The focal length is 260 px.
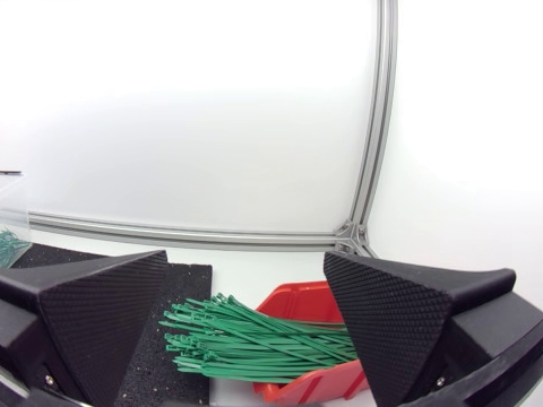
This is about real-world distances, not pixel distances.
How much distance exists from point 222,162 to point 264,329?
1.258ft

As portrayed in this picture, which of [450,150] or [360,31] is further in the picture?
[360,31]

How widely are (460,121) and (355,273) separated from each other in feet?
1.403

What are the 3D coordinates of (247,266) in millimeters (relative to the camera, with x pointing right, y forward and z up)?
(-53, 561, -140)

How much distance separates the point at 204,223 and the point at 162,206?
0.370 ft

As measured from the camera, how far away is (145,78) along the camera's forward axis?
46.5 cm

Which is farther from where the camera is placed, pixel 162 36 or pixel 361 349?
pixel 162 36

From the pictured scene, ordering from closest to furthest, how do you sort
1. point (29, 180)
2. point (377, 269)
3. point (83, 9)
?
point (377, 269), point (83, 9), point (29, 180)

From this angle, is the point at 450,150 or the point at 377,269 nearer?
the point at 377,269

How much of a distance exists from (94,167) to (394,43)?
2.602ft

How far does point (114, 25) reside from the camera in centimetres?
39.4

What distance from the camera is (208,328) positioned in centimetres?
27.7

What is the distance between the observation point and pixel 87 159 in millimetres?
508

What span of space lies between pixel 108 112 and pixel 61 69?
18.9 cm

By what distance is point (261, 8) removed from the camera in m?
0.447

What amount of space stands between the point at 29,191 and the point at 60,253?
0.275 metres

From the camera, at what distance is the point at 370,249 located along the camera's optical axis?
61.4cm

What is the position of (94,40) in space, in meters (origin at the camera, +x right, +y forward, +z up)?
(-0.399, 0.396, 0.376)

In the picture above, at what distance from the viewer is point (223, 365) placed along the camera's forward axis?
23.4 cm

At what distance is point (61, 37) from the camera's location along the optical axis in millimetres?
366

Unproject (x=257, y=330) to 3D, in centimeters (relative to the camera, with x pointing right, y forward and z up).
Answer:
(-1.5, 30.5, -16.6)

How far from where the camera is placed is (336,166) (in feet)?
2.043

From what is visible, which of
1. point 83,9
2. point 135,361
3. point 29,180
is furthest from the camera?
point 29,180
